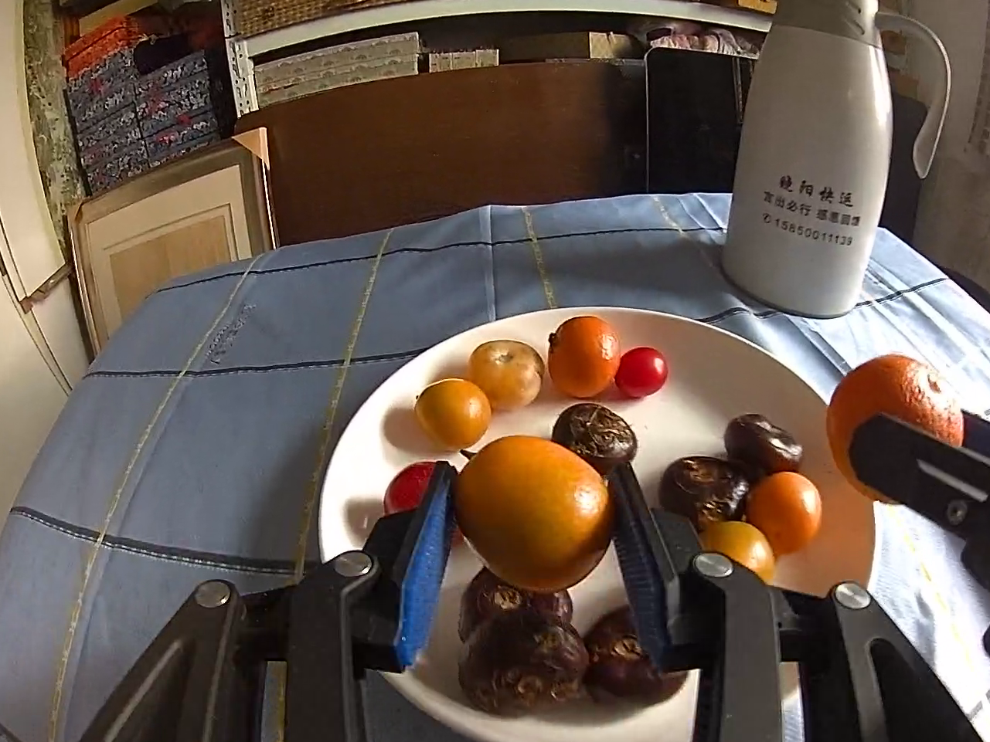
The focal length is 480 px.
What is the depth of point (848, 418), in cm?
11.0
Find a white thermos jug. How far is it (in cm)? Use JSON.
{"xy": [818, 116], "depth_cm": 27.1}
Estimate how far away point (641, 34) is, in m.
0.978
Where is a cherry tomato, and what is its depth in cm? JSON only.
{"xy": [643, 367], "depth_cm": 26.4}
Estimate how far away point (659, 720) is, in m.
0.125
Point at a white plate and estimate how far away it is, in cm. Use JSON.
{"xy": [724, 377], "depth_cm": 26.8}
